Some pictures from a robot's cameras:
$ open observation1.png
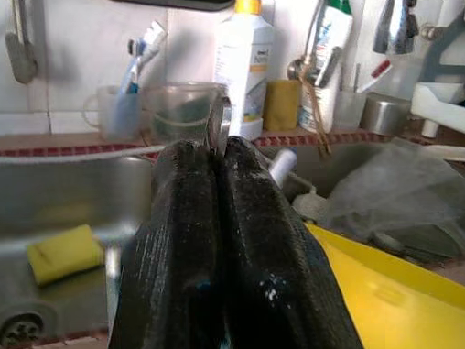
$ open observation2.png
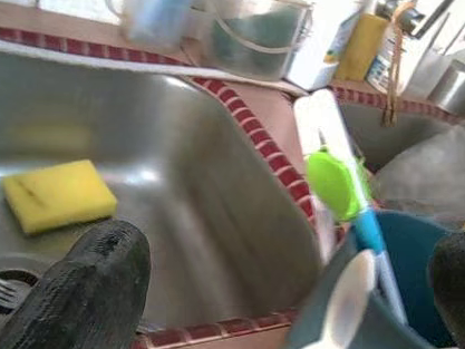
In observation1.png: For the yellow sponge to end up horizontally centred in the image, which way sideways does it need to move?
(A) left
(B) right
B
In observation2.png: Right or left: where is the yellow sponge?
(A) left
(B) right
A
